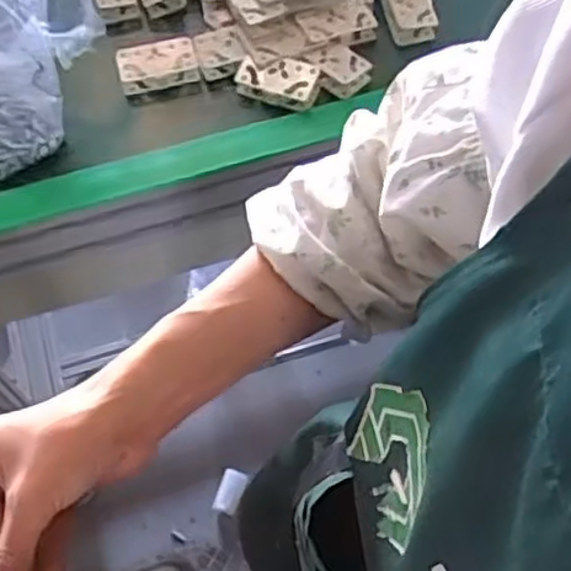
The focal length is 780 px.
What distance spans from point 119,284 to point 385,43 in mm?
393

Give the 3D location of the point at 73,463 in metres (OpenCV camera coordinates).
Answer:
(-0.104, 0.087, 0.376)

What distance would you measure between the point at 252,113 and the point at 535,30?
536 mm

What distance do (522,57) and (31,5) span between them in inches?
18.95

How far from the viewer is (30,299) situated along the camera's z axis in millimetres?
883

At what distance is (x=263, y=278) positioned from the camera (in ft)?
1.361

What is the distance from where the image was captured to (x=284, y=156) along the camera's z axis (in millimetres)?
775

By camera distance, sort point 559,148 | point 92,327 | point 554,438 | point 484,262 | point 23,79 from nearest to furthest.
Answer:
point 554,438 → point 559,148 → point 484,262 → point 23,79 → point 92,327

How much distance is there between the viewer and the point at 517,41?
291mm

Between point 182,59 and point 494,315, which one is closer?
point 494,315

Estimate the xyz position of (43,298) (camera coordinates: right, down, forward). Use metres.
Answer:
(-0.275, 0.016, 0.893)

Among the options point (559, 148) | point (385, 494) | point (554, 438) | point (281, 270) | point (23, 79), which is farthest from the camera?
point (23, 79)

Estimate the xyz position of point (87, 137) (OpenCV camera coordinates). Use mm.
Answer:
(-206, -152, 838)

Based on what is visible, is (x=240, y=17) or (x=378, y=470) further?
(x=240, y=17)

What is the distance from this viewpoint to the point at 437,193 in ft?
1.202

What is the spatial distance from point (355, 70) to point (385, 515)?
21.44 inches

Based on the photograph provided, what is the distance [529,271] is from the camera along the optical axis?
26.3cm

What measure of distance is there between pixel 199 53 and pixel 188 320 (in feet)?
1.581

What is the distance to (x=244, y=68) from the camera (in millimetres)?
799

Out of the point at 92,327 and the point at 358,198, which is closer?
the point at 358,198

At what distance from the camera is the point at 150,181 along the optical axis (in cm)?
74.8

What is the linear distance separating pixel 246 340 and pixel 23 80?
47.4 cm

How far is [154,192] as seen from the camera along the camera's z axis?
76.1cm
